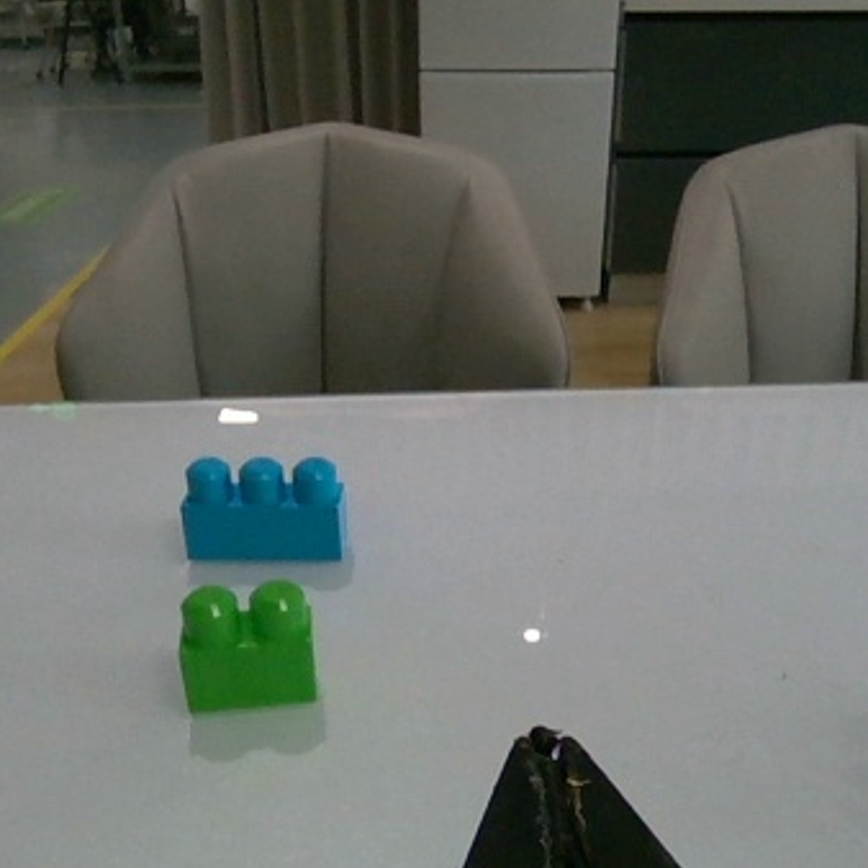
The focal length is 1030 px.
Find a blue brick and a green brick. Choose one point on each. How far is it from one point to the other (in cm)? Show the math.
Blue brick: at (252, 517), depth ≈ 61.2 cm
Green brick: at (247, 658), depth ≈ 48.9 cm
Offset in the image plane ≈ 7.0 cm
Depth offset = 61.2 - 48.9 = 12.3 cm
Total distance = sqrt(offset in the image plane^2 + depth offset^2) = sqrt(7.0^2 + 12.3^2) = 14.2 cm
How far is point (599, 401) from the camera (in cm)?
86.4
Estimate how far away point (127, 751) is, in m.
0.487
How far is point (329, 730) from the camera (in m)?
0.496
